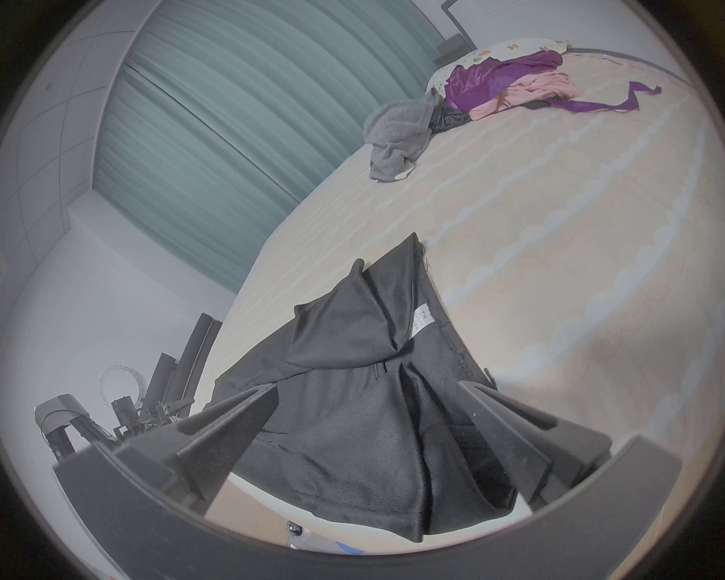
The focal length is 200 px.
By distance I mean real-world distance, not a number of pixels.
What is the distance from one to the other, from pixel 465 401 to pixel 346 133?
5.325 ft

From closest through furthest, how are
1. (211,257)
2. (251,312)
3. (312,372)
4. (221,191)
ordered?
(312,372) < (251,312) < (221,191) < (211,257)

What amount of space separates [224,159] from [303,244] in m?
1.51

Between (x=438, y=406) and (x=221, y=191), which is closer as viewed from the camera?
(x=438, y=406)

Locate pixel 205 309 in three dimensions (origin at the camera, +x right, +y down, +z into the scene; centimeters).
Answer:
(-186.2, 23.6, 193.0)

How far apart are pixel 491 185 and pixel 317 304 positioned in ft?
0.87

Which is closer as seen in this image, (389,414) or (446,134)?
(389,414)

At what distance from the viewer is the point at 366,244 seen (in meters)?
0.29

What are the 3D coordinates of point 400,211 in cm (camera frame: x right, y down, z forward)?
(5.8, -11.8, 27.9)

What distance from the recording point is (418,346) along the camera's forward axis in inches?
5.64

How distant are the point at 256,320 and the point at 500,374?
0.54 m

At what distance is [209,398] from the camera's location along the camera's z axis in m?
0.48

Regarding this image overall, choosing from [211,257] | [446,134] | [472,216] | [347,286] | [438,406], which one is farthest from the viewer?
[211,257]

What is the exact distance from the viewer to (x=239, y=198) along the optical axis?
1.48 meters

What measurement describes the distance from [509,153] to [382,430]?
32.9 centimetres

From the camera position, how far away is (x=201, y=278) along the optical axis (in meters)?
2.03

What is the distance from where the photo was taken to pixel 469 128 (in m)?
0.28

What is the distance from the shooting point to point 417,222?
23.6cm

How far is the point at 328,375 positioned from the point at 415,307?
113mm

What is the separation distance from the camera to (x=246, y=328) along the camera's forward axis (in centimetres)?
52.4

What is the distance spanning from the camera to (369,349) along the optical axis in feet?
0.55

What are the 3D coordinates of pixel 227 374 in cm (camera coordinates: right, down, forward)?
(-33.5, 21.0, 40.5)

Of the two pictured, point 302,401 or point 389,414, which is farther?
point 302,401
